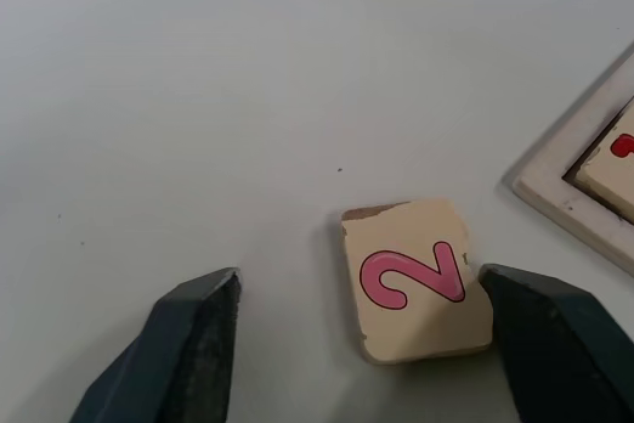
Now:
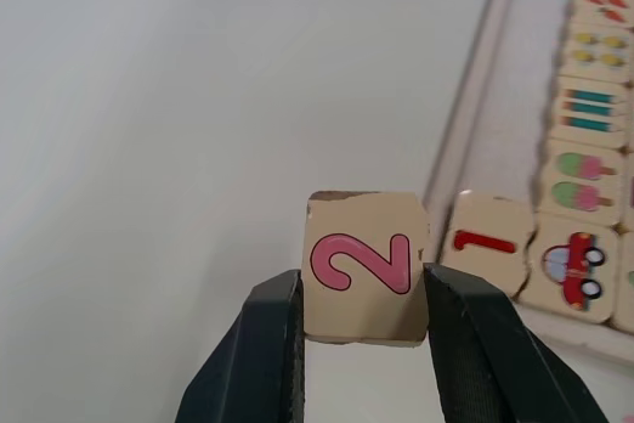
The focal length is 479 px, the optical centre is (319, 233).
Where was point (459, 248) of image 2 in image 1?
[620, 155]
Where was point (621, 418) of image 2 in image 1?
out of view
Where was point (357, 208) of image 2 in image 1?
moved
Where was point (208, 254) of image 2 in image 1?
[292, 50]
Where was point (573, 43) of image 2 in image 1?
out of view
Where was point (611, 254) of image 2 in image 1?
out of view
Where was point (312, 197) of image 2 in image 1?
moved
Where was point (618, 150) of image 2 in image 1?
out of view
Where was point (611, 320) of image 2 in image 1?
out of view
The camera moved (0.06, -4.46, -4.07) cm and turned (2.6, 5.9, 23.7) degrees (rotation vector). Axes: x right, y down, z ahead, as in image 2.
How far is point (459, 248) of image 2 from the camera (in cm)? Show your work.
Match in image 1: (620, 155)
Lens distortion: small
With the camera's turn undone = (620, 155) rotated by (-2.6, -5.9, -23.7) degrees = (506, 83)
Parallax in y = 83 - 248 = -165 px
Pixels from centre = 83 - 233 = -150 px
Depth = (focal length * move down - pixels from centre * move ahead) / parallax = (479 * (-4.46) - (-150) * (-4.07)) / (-165) = (-2136.34 - 610.5) / (-165) = -2746.84 / (-165) = 16.6 cm
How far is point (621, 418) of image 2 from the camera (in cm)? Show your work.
Match in image 1: out of view, so can't triangulate
Estimated depth: about 13.5 cm
